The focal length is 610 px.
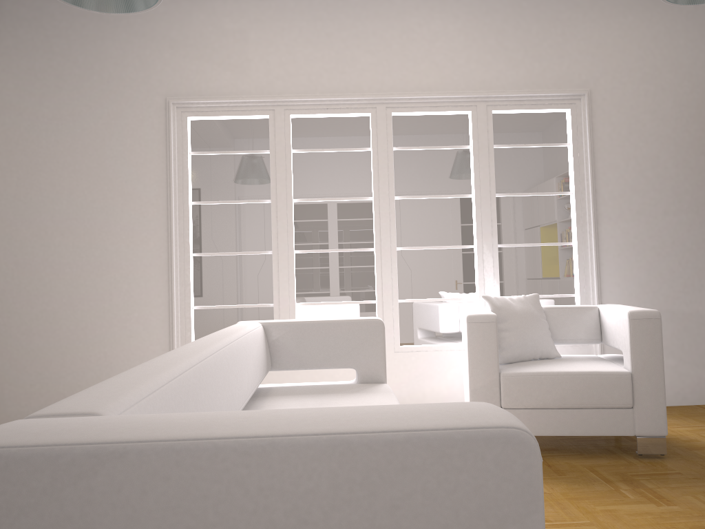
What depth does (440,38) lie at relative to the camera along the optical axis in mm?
4859

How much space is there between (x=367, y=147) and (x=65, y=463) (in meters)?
4.22

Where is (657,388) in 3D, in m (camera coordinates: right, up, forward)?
(1.72, -0.77, 3.44)

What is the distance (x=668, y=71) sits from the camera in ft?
16.1

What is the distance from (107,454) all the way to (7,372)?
177 inches

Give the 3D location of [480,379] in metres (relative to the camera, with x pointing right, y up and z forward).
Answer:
(0.75, -0.75, 3.57)

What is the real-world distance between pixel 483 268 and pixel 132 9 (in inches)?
124

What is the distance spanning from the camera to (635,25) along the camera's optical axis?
4.93 m

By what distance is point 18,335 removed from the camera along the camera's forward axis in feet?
15.2

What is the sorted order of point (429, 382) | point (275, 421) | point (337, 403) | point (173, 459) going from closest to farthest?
point (173, 459) → point (275, 421) → point (337, 403) → point (429, 382)

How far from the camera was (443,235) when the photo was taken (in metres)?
4.83

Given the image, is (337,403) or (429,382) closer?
(337,403)

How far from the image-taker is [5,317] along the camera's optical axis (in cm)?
463

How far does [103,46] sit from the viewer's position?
188 inches

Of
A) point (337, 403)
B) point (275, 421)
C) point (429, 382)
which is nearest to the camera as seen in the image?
point (275, 421)

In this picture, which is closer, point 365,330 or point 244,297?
point 365,330

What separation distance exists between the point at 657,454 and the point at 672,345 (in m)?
1.64

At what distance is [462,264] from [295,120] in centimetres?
174

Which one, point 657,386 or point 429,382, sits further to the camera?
point 429,382

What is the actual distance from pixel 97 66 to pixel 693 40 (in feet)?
15.6

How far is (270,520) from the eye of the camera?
81 centimetres

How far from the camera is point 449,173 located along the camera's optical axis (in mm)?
4860

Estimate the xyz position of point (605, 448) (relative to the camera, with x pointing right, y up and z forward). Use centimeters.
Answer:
(153, -118, 368)
